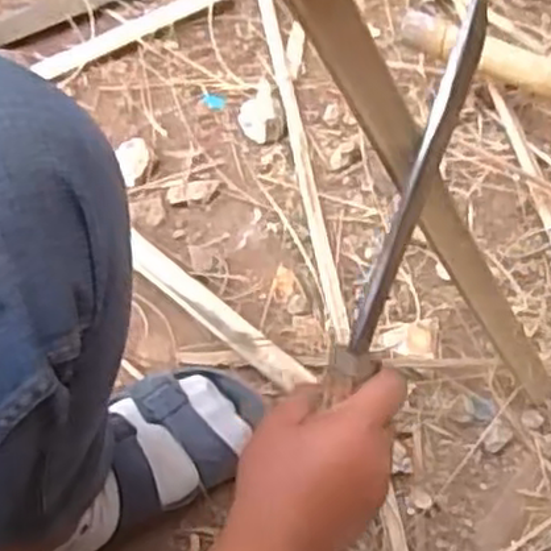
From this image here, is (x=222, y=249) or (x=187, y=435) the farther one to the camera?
(x=222, y=249)

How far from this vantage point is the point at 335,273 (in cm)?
81.5

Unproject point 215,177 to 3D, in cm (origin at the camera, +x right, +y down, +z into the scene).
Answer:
(-5.8, -9.5, 86.6)

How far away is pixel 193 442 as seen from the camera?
2.335 feet

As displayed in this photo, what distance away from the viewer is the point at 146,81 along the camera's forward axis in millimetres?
915

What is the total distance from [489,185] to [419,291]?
0.441ft

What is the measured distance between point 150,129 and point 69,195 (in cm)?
51.5

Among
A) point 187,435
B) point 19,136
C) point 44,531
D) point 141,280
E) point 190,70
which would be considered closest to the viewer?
point 19,136

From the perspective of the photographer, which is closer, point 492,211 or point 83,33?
point 492,211

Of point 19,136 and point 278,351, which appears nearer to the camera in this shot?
point 19,136

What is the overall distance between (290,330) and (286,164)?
18.0 centimetres

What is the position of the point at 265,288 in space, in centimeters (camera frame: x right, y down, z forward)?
(-0.9, 1.2, 81.4)

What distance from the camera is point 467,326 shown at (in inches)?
31.40

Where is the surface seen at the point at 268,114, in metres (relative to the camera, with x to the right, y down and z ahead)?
(-0.006, -0.160, 0.883)

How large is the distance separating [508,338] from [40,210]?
39.3cm

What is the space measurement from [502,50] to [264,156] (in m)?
0.252

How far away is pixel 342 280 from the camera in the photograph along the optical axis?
82.4 centimetres

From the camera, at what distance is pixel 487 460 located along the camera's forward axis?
74.7cm

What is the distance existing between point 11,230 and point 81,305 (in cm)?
5.6

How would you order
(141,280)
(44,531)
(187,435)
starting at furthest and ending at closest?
(141,280), (187,435), (44,531)

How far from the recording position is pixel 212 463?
2.315 feet

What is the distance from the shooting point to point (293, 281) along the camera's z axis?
0.819 metres

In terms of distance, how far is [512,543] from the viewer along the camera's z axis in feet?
2.356
